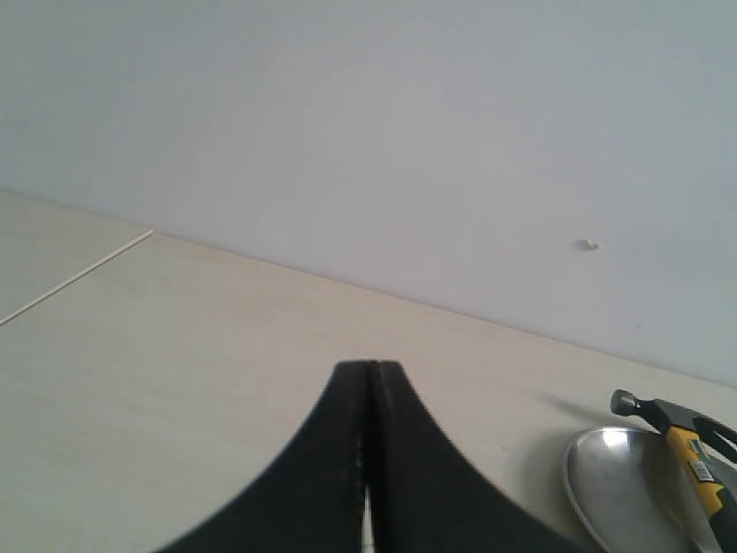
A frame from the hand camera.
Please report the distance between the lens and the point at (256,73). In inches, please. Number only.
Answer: 23.7
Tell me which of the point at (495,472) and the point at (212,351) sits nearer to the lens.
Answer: point at (495,472)
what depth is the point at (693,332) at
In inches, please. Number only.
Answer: 25.2
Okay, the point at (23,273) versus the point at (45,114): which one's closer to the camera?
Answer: point at (23,273)
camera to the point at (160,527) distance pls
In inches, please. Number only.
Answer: 13.4
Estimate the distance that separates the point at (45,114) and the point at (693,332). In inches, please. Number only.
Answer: 31.0
